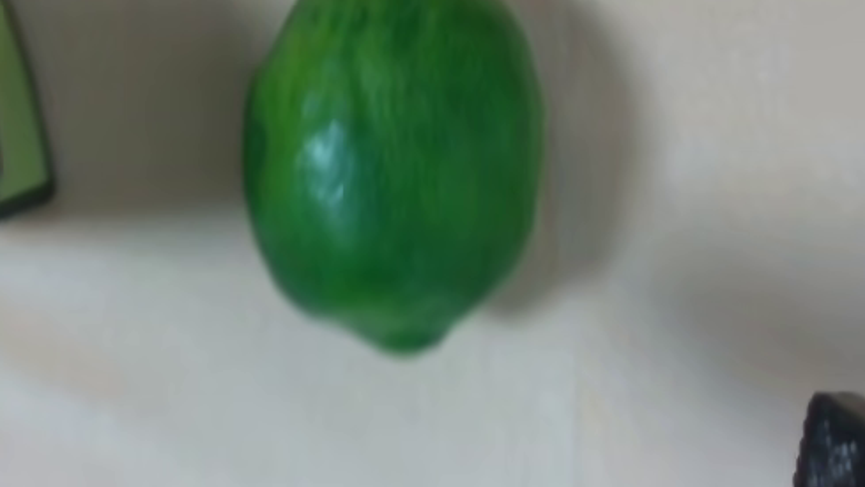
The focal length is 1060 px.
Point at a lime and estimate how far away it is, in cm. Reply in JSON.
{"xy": [395, 142], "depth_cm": 19.6}
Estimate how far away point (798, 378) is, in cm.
25.6
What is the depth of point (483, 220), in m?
0.203
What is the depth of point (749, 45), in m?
0.244
